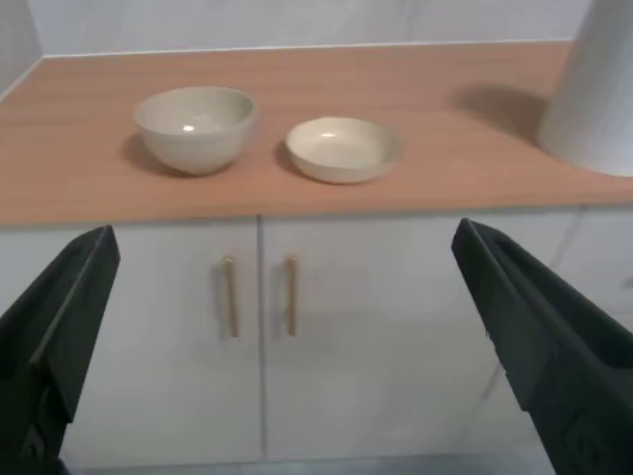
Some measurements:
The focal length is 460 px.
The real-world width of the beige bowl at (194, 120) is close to 0.12 m.
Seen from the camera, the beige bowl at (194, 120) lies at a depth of 0.58 m.
